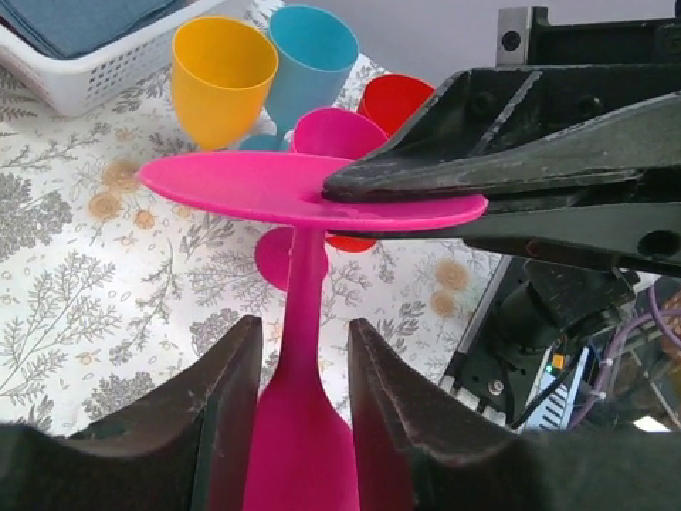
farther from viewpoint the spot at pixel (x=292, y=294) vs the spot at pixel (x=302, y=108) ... The spot at pixel (x=302, y=108).
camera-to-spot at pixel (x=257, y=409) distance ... 134 millimeters.
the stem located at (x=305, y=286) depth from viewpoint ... 129 millimeters.
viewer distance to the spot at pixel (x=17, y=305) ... 435 millimeters.
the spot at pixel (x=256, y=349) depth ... 129 millimeters.
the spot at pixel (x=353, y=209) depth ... 119 millimeters.
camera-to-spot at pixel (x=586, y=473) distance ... 33 millimeters.
